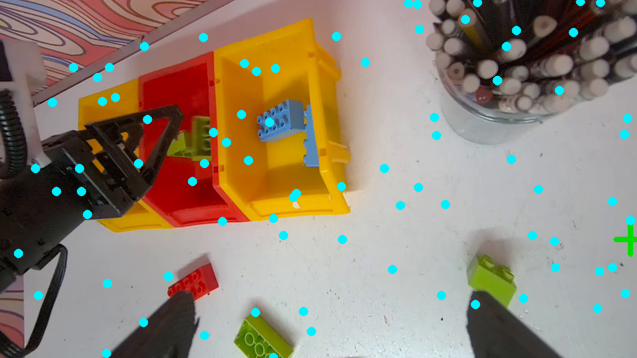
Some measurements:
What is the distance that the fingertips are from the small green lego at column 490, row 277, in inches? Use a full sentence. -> The Euclidean distance from the gripper fingertips to the small green lego at column 490, row 277 is 8.6 inches.
